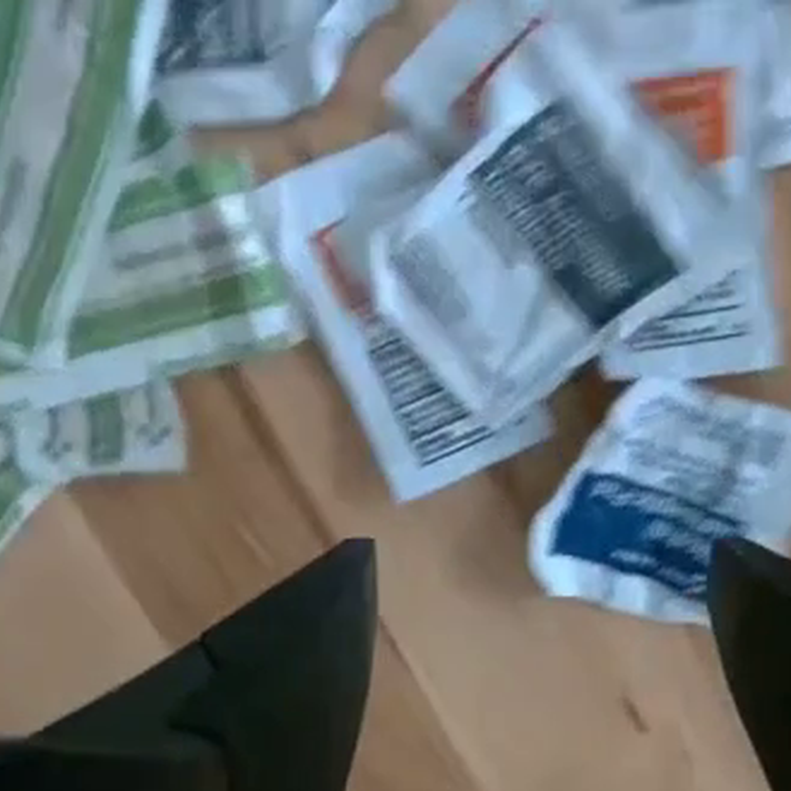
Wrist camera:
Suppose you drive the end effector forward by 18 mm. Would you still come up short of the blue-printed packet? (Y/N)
Y
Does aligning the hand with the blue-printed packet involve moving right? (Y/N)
Y
